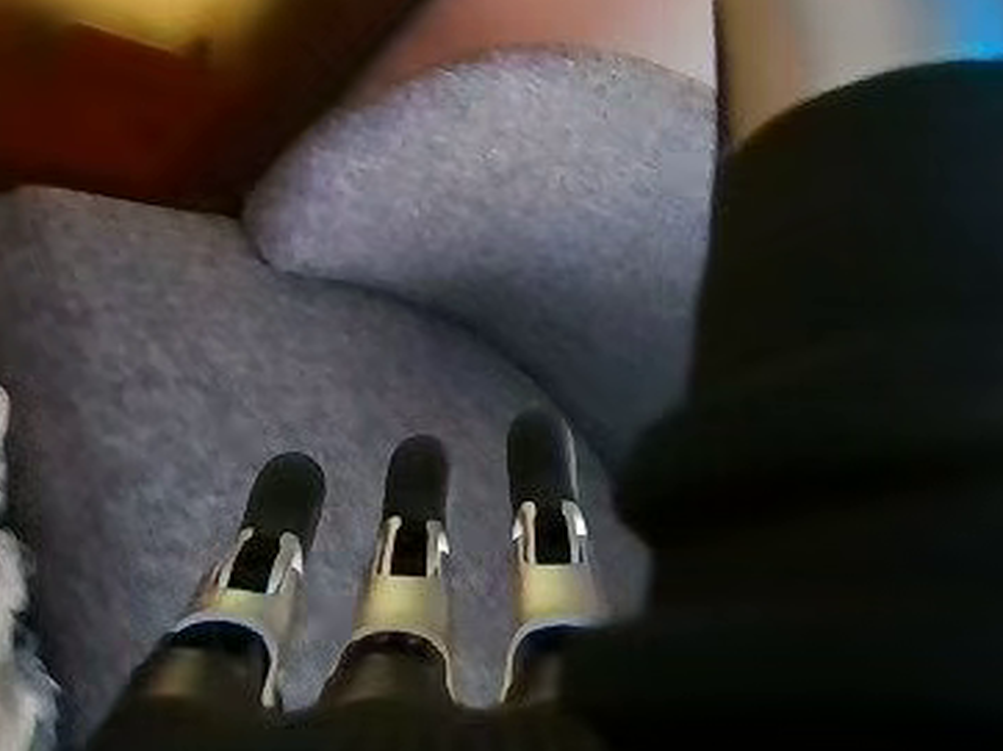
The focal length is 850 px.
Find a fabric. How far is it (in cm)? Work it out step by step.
Location: (519, 192)
Endpoints: (453, 316), (607, 56)
Size in the image = √((607 − 453)² + (316 − 56)²) = 302 px
Actual size ≈ 28.0 cm
Depth = focal length × actual size / size in the image = 850 × 28.0 / 302 = 78.8 cm
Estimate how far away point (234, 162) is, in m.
1.288
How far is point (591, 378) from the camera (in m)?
0.884
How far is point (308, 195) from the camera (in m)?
0.646
